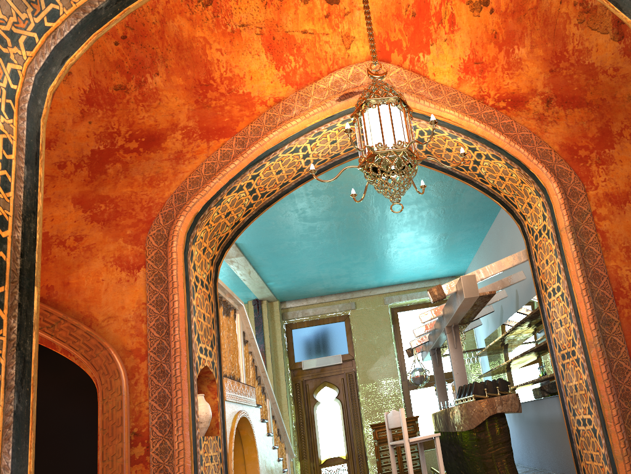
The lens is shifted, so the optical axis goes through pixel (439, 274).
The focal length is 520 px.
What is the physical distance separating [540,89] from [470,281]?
221cm

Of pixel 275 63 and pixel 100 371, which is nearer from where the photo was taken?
pixel 100 371

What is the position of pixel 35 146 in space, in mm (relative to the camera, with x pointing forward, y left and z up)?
(2678, 2086, 653)

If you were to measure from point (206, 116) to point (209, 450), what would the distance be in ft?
10.4

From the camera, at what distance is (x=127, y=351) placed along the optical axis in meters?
4.46

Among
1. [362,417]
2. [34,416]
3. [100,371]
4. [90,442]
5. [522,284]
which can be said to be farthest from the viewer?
[362,417]

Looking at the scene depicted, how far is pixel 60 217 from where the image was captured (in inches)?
185

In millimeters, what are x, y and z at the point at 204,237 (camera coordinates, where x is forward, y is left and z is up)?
(5256, 2388, 368)

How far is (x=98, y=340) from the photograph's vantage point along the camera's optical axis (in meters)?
4.42

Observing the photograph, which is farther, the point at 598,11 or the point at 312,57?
the point at 598,11

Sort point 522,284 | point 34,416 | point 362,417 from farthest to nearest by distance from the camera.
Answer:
point 362,417 > point 522,284 > point 34,416

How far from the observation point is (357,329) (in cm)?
1252

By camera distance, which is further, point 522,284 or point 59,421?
point 522,284

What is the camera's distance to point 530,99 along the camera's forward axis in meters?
5.64

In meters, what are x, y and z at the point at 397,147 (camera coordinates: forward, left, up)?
(4.04, 0.36, 0.98)

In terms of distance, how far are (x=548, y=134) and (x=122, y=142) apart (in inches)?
165

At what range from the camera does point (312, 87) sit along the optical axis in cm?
522

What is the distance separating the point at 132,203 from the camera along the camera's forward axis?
15.8 feet

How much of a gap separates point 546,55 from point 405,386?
28.1 feet

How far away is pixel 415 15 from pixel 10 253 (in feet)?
13.6

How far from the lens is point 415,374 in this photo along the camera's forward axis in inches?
365

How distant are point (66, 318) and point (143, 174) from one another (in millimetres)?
1432

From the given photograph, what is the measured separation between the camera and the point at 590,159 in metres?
5.52
